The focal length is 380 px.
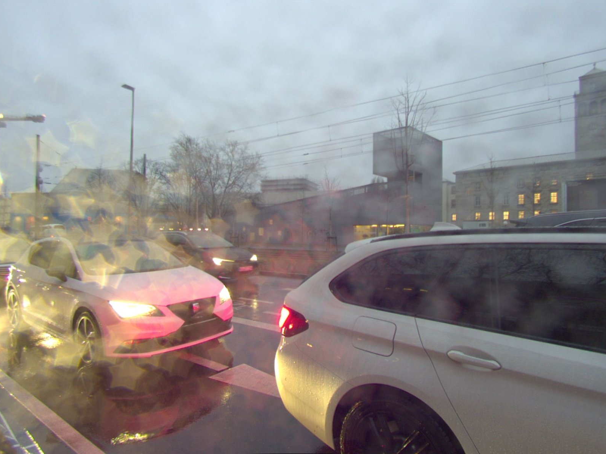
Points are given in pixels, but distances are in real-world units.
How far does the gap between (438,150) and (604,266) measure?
50670 millimetres

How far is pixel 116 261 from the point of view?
590cm

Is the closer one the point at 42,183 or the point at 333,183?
the point at 333,183

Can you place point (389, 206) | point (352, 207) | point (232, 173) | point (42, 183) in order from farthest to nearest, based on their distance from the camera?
point (232, 173)
point (352, 207)
point (389, 206)
point (42, 183)

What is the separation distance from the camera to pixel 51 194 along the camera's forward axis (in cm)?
3010

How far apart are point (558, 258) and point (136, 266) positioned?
18.9ft

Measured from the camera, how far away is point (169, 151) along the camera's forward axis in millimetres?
76199

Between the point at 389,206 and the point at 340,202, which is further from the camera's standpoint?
the point at 340,202

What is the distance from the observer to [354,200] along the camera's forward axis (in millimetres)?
47184

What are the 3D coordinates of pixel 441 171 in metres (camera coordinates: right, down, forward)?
(17.97, -6.93, 49.14)

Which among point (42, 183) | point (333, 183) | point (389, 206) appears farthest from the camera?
point (389, 206)

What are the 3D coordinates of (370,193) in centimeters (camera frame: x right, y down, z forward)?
(817, -388, 4553)

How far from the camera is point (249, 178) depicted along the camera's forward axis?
78.7 meters

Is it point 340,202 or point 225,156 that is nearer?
point 340,202

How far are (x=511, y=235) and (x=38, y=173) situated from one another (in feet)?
132

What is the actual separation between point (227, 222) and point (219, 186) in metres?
11.8

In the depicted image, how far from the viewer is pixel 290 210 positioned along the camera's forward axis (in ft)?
179

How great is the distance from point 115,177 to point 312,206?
42.4 metres

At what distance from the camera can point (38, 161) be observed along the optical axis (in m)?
33.5

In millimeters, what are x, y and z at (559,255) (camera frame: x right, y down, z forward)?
(1162, 127, 1725)

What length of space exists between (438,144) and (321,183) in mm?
28555

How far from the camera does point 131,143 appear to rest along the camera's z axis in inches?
767

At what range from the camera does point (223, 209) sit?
7836cm
